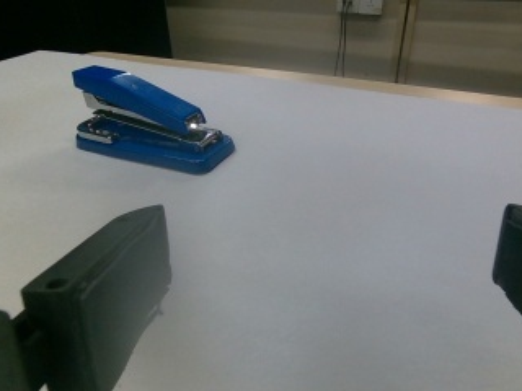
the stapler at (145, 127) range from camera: 274 mm.
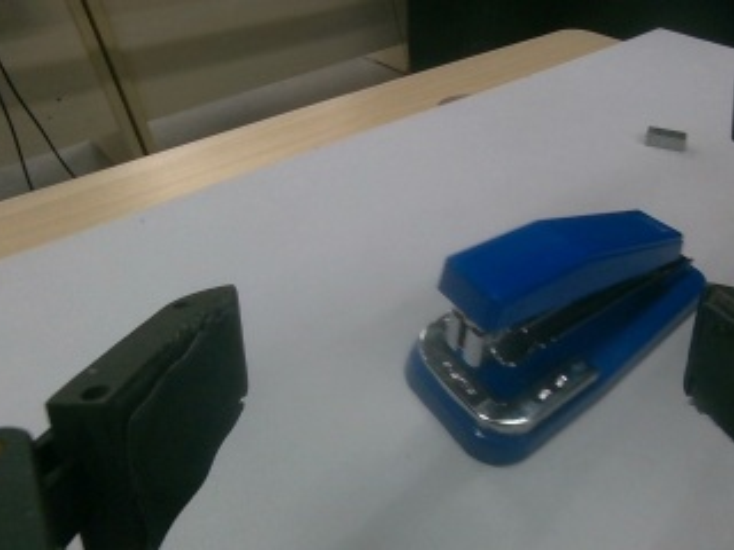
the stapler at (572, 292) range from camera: 159 mm.
